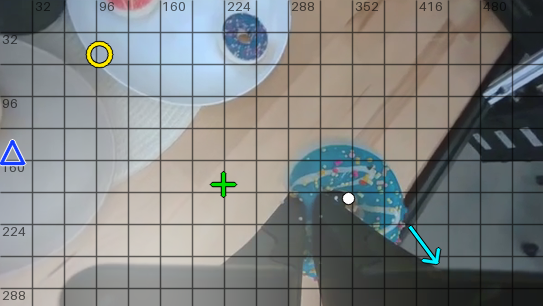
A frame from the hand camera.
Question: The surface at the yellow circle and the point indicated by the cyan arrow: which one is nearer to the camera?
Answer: surface at the yellow circle

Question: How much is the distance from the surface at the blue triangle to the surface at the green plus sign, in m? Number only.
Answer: 0.177

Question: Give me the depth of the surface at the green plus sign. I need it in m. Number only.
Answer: 0.291

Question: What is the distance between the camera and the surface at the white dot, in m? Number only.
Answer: 0.100

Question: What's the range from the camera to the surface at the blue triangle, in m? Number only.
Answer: 0.239

